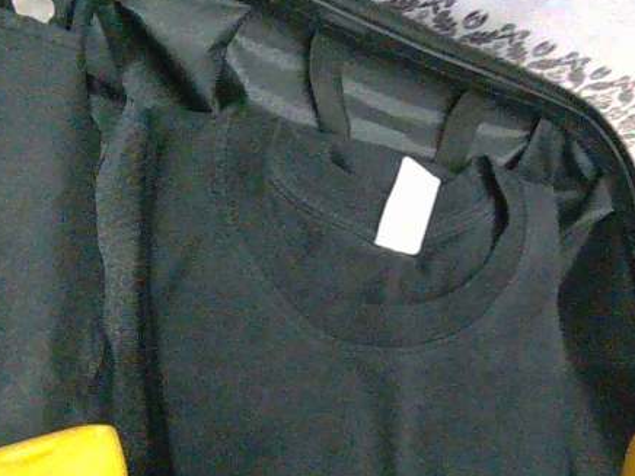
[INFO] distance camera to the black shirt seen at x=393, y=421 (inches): 10.4
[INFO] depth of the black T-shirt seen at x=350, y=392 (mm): 258
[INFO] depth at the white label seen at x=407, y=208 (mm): 295
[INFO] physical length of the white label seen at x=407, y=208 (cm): 4.7
